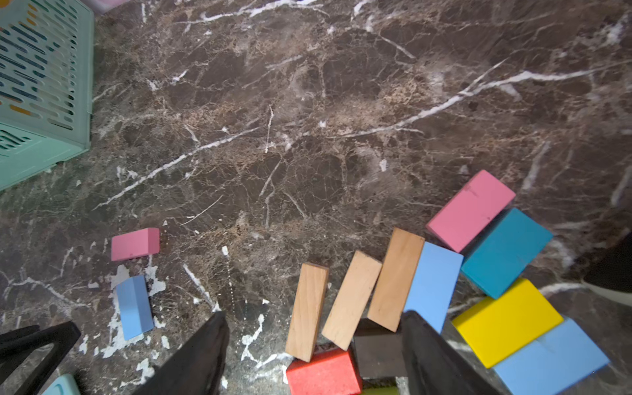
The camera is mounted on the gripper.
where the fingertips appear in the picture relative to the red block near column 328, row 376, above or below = above
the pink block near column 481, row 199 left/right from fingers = 132mm right
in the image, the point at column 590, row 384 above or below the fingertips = below
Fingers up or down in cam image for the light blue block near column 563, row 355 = down
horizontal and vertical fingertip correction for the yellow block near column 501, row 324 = 135mm right; 60mm down
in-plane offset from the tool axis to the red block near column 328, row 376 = 11mm right; 121mm down
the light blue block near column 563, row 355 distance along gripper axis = 27mm
